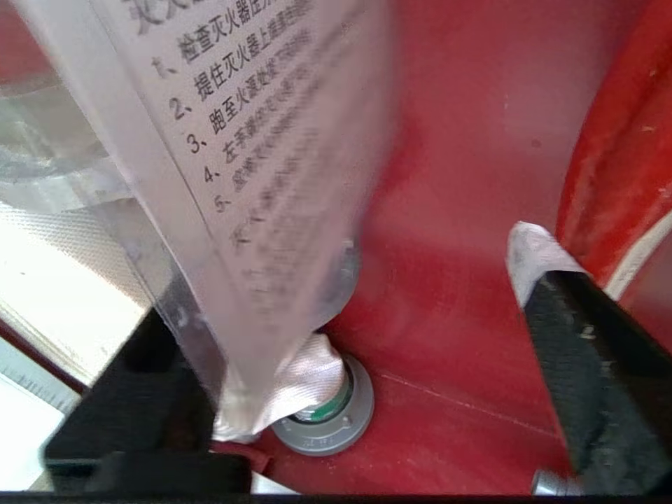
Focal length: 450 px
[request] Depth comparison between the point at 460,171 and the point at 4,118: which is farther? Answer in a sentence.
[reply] Looking at the point at 460,171 and the point at 4,118, the one further back is the point at 460,171.
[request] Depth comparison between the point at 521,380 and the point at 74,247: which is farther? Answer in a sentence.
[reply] Looking at the point at 521,380 and the point at 74,247, the one further back is the point at 521,380.
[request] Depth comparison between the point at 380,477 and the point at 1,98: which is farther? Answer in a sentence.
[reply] Looking at the point at 380,477 and the point at 1,98, the one further back is the point at 380,477.
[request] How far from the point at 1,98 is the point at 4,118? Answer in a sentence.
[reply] A straight line from the point at 4,118 to the point at 1,98 would be 0.8 centimetres long.
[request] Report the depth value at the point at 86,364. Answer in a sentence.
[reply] The point at 86,364 appears at a camera distance of 38.9 centimetres.
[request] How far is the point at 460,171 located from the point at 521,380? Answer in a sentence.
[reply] The segment joining the point at 460,171 and the point at 521,380 has a length of 21.8 centimetres.
